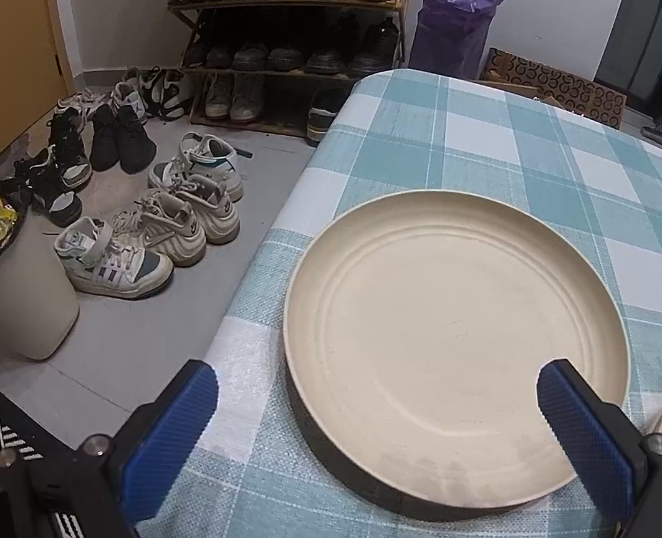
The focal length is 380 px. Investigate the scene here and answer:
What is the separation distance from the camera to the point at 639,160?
0.358 metres

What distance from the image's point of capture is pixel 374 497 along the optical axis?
0.152 m

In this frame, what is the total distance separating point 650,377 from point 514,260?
5.16 inches

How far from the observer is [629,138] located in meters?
0.395

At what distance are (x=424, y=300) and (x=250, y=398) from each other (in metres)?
0.110

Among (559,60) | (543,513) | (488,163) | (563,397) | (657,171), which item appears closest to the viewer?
(563,397)

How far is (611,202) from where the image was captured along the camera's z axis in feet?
0.970

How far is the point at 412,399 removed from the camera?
181 millimetres

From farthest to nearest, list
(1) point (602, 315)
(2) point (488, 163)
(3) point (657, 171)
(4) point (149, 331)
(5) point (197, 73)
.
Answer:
(5) point (197, 73), (4) point (149, 331), (3) point (657, 171), (2) point (488, 163), (1) point (602, 315)

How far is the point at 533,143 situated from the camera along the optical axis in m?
0.351

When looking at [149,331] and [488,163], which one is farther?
[149,331]

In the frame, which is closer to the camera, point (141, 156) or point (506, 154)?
point (506, 154)

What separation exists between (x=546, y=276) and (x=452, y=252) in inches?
2.65

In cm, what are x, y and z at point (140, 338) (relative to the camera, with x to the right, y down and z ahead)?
(-38.0, 13.9, 68.5)

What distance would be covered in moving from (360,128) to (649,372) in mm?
319

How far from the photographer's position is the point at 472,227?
244mm

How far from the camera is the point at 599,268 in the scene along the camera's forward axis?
242 millimetres

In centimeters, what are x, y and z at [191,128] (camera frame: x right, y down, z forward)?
(-47.0, -44.8, 113.7)

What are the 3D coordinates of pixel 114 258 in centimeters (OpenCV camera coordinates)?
(-45.1, -1.6, 70.1)

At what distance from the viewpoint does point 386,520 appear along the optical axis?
145 mm

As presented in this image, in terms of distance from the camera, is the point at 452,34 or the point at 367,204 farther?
the point at 452,34

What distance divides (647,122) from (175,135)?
2194mm

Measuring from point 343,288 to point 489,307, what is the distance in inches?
3.46
